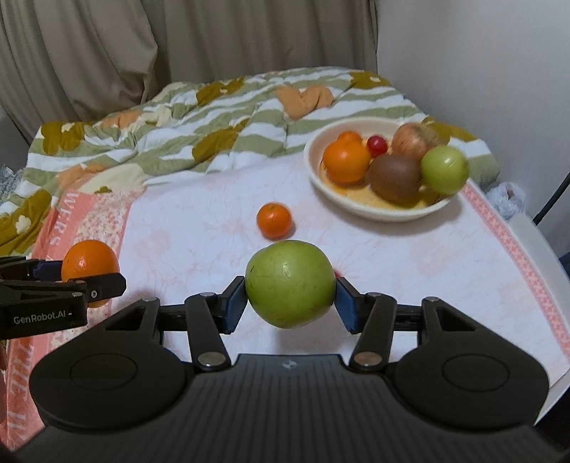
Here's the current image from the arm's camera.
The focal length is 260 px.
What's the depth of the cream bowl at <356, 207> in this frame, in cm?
25.6 cm

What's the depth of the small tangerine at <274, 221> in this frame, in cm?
26.8 cm

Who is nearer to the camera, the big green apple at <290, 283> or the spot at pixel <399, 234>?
The big green apple at <290, 283>

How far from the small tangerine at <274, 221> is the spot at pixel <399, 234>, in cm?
13.4 cm

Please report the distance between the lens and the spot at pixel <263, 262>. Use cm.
12.5 cm

